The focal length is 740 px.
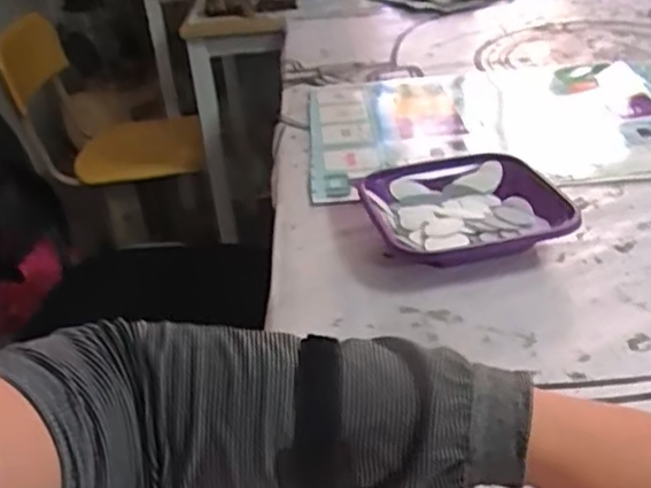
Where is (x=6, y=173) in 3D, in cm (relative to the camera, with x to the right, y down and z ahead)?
(-50.2, -11.0, 116.5)

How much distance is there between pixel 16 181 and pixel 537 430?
1040mm

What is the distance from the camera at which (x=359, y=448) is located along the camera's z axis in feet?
1.208

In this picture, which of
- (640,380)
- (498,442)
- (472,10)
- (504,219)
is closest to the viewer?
(498,442)

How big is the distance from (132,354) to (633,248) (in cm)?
52.9

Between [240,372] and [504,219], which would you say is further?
[504,219]

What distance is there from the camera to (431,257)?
0.697m

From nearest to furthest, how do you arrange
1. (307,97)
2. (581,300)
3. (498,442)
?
(498,442), (581,300), (307,97)

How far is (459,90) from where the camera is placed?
1270 millimetres

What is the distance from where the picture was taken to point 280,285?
2.367 ft

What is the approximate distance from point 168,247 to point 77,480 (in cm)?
119.3

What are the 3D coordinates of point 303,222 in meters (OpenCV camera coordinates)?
(-0.024, -0.024, 0.822)

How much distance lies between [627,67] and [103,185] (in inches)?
49.56

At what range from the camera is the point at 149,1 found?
7.497 feet

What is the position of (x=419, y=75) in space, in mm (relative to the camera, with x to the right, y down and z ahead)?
(160, -287, 1259)

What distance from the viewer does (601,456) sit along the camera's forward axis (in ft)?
1.174

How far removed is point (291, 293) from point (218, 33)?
1130 mm

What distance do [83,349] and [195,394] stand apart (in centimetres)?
6.0

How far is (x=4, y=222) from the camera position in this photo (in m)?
1.179

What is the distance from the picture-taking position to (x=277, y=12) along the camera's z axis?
1836mm

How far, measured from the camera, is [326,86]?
1.233m

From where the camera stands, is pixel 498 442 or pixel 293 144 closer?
pixel 498 442

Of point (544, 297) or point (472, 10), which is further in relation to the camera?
point (472, 10)
